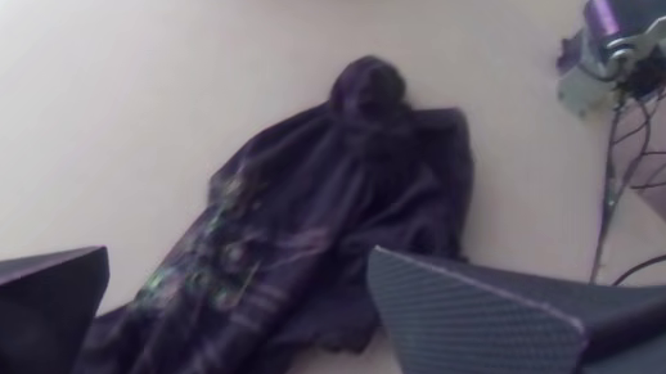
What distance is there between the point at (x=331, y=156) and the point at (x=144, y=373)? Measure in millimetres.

That's roughly 216 millimetres.

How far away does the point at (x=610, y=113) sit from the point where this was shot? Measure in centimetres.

50.6 centimetres.

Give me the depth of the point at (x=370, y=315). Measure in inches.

The camera is 11.9 inches from the point at (x=370, y=315).

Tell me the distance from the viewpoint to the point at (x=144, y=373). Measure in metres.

It's roughly 0.274 metres from the lens.

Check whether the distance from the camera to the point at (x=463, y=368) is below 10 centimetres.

Yes.

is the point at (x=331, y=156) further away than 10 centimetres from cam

Yes.

